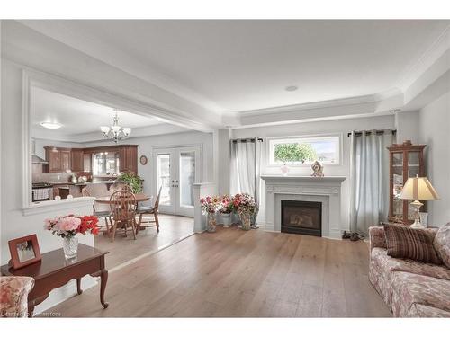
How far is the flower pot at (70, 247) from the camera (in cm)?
188.8
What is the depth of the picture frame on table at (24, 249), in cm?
169.5
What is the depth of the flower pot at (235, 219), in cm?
517.2
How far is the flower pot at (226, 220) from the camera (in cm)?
497.7
